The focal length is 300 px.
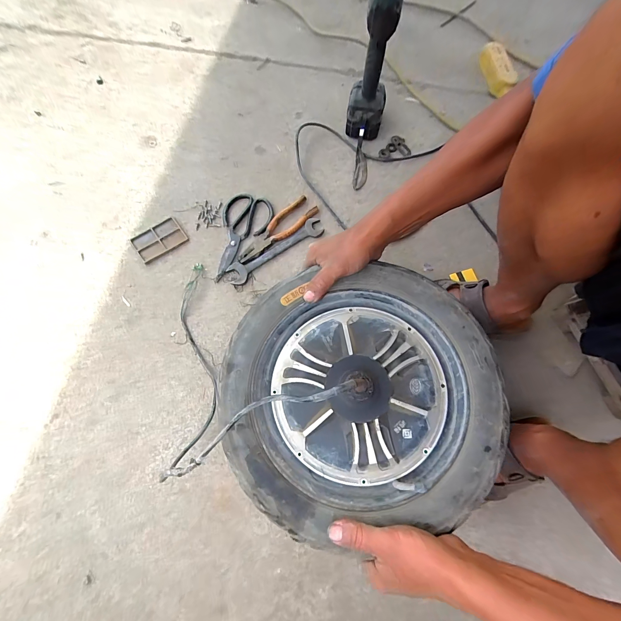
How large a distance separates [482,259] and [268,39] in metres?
0.677

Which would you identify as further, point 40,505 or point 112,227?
point 112,227

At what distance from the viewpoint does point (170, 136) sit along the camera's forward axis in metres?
0.649

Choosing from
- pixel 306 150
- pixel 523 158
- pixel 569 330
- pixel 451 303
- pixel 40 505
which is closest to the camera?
pixel 523 158

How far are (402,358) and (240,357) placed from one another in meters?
0.206

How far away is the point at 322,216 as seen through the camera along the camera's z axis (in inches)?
24.23

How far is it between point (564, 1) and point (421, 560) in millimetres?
1280

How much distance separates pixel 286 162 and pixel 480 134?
422mm

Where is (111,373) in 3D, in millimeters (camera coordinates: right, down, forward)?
(-345, 111, 509)

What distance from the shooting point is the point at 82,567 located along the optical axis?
16.21 inches

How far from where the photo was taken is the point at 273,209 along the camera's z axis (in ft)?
2.024

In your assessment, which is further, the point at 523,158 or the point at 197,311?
the point at 197,311

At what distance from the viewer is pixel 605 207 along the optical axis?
0.195 meters

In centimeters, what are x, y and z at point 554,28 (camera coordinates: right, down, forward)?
(60.0, -69.0, 75.2)

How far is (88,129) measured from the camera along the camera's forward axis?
2.140ft

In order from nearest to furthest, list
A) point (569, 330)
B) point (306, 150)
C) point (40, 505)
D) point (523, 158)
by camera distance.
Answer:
point (523, 158), point (40, 505), point (569, 330), point (306, 150)

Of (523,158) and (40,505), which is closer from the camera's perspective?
(523,158)

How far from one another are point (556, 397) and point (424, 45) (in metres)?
0.814

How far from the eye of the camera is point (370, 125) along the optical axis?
0.631 meters

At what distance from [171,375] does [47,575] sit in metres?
0.314

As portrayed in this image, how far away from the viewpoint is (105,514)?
17.09 inches

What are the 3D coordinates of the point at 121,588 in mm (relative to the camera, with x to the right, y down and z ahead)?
(-268, 395, 403)

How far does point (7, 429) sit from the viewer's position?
465 mm
